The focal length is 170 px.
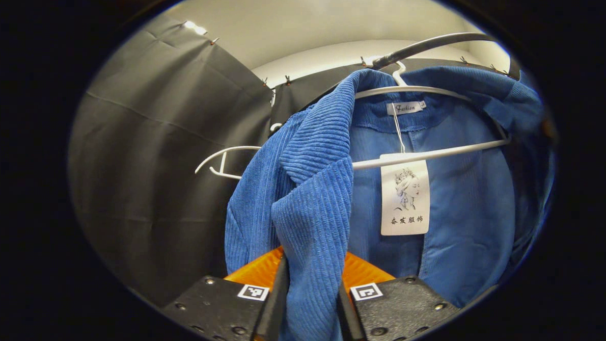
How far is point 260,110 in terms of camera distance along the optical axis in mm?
944

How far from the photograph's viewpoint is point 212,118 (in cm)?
61.2

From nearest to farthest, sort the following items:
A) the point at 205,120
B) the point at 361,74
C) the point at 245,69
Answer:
the point at 361,74, the point at 205,120, the point at 245,69

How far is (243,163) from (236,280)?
0.740 meters

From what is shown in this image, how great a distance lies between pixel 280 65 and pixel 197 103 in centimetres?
216.0

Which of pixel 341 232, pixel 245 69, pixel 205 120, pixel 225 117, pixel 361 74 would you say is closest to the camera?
pixel 341 232

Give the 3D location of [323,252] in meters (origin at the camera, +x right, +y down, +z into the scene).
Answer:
(0.011, 0.055, 0.085)

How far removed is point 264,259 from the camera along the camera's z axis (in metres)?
0.104

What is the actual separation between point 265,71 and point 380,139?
2.745 meters

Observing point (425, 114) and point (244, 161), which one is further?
point (244, 161)

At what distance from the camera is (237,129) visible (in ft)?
2.477

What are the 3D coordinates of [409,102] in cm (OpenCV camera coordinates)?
(13.1, -9.5, 15.4)

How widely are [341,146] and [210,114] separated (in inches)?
28.09

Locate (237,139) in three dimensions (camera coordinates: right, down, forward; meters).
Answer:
(-0.326, -0.171, 0.750)

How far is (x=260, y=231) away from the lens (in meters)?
0.134

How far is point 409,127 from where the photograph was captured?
0.156 metres

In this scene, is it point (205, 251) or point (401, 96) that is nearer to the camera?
point (401, 96)

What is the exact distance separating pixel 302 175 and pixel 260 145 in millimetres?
843

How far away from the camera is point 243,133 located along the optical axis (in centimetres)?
78.8

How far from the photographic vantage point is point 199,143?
1.824 ft

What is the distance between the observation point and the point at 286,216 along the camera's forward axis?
105 mm

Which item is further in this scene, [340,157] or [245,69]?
[245,69]

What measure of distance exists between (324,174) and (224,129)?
72.9cm
